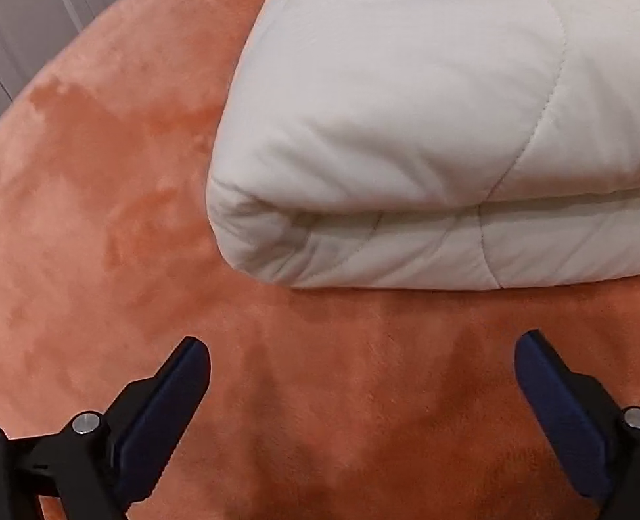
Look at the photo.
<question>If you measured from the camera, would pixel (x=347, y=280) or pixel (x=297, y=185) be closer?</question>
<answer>Pixel (x=297, y=185)</answer>
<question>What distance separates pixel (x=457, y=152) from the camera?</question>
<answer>9.1 centimetres</answer>
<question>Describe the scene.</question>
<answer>A folded, white quilted item rests on a soft, plush orange surface. Two black gripper fingers with dark blue pads reach in from the bottom corners. A bit of grey shows in the top left corner.</answer>
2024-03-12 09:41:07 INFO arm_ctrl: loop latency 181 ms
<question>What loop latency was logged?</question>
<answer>The logged loop latency was 181 ms.</answer>
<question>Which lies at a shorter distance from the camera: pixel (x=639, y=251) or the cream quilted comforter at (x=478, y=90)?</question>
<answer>The cream quilted comforter at (x=478, y=90)</answer>
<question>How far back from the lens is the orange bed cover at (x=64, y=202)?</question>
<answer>21.6 centimetres</answer>
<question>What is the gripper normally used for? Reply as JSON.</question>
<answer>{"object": "gripper", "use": "grasping and holding objects"}</answer>
